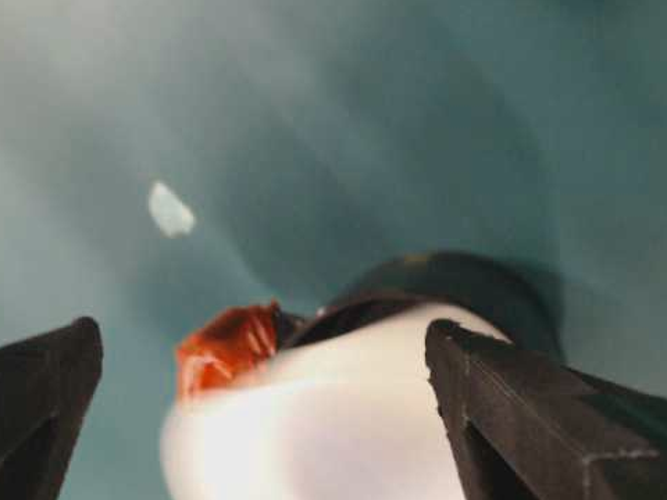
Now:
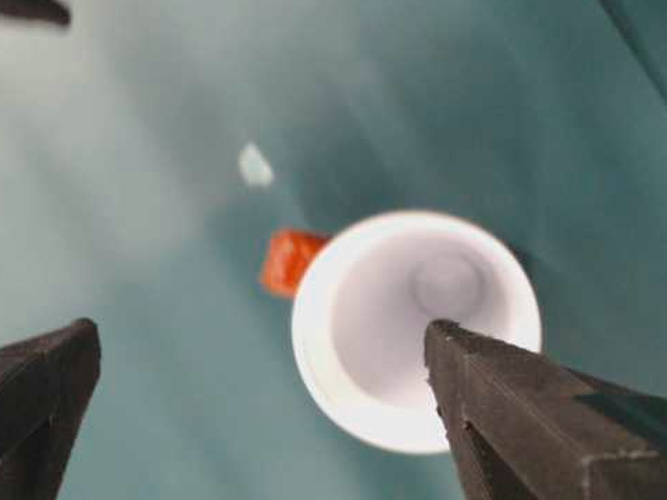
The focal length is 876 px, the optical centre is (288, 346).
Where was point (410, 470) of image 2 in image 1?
out of view
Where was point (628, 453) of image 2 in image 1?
on the gripper
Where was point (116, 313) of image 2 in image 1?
hidden
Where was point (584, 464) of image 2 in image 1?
on the gripper
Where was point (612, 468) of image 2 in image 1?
on the gripper
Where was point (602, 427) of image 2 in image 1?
on the gripper
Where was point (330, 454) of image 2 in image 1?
out of view
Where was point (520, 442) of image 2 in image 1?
on the gripper
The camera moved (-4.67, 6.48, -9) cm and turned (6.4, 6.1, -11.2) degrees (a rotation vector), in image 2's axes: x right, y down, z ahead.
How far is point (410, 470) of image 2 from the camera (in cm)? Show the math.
Match in image 1: out of view, so can't triangulate
Depth ~ 37.9 cm
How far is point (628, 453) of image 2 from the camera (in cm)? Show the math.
Match in image 1: it moves with the camera, so can't triangulate
Depth ~ 7.0 cm
